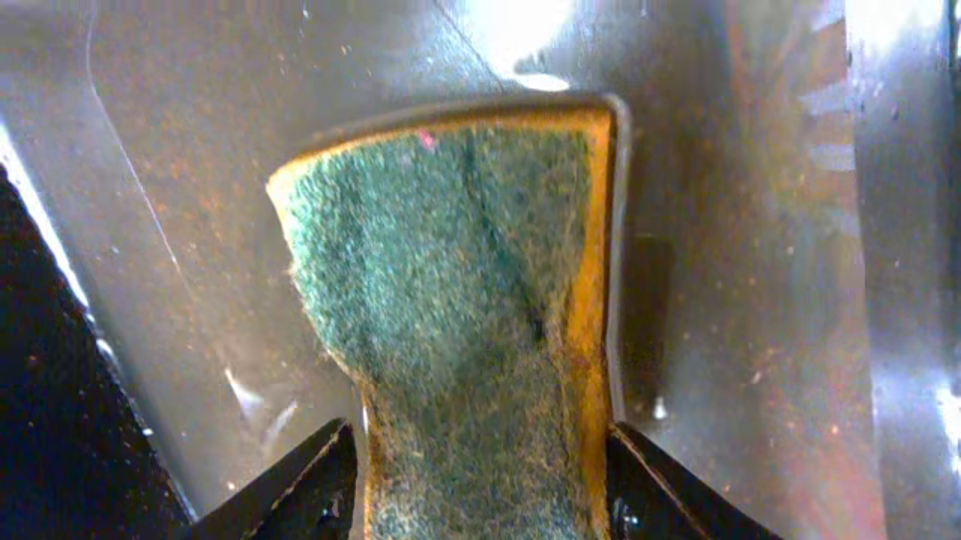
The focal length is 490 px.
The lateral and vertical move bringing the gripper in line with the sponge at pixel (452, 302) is 0 cm left and 3 cm up.
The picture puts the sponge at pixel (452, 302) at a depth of 8 cm.
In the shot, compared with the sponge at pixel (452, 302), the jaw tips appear lower.
